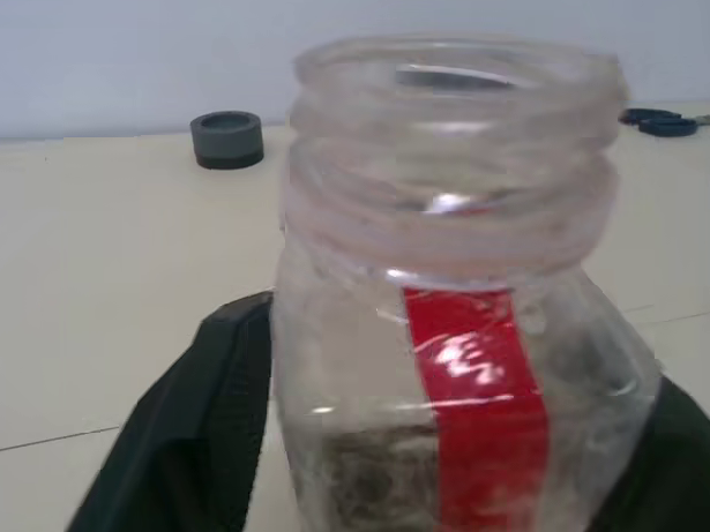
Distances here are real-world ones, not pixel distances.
The direct distance between the point at <383, 439> and the point at <211, 404> works out to 28 mm.
The point at <211, 404> lies at roughly 66 mm from the camera.
The estimated depth of the point at <383, 439> from the camera is 74 mm.
The estimated depth of the point at <256, 299> from the camera is 89 mm.
The picture puts the point at <189, 367> at a depth of 70 mm.
The distance between the lens and the point at <228, 171> is 417 mm.
